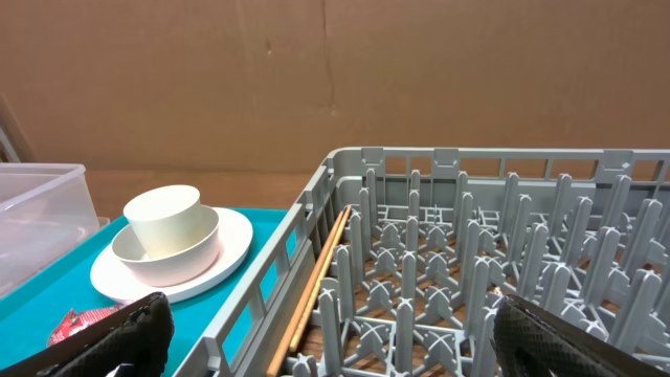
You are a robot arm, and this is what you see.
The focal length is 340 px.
If the dish rack at (436,268) stays put, which way does the thin wooden stick at (277,359) go to reach it, right or left?
Answer: right
When the dish rack at (436,268) is moved to the thin wooden stick at (277,359), is the motion up or down in the image?
Answer: down
Would the fingertips overshoot the level of the dish rack at (436,268) were the gripper moved 100 millimetres forward along its axis? Return a boolean.
Answer: false
